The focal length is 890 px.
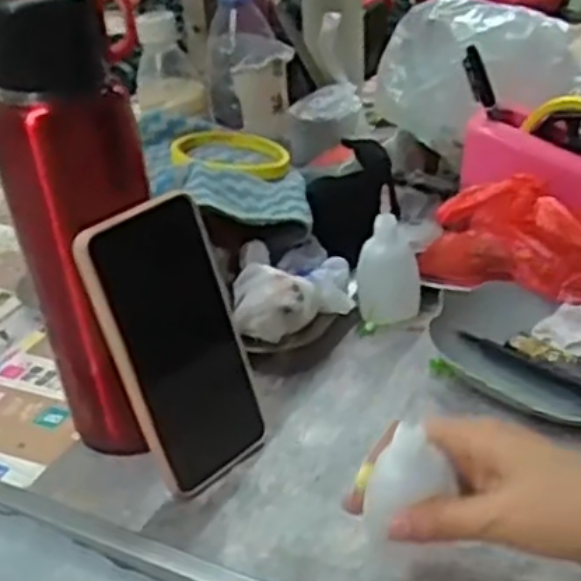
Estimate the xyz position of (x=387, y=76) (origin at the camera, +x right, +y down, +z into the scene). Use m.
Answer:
(0.079, -0.172, 0.734)

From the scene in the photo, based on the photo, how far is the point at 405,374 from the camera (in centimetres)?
58.3

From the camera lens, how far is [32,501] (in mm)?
488

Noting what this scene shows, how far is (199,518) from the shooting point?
495mm

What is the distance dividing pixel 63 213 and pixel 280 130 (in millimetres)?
372

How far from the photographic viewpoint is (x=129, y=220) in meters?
0.47

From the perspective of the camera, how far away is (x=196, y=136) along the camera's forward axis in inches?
29.45

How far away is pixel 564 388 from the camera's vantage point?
0.54 meters

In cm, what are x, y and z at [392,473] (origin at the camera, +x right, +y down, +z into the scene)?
(4.7, 8.4, 39.8)

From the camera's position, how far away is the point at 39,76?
1.491 feet

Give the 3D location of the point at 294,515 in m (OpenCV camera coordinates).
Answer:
(0.002, 0.125, 0.485)

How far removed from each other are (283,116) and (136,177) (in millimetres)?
331

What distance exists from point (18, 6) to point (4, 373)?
290 millimetres

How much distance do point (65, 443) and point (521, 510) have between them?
1.027 ft

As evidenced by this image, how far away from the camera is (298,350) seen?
0.61 m

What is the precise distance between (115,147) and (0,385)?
0.755 ft

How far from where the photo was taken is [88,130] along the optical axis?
474 millimetres

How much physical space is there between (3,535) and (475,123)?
1.453 feet
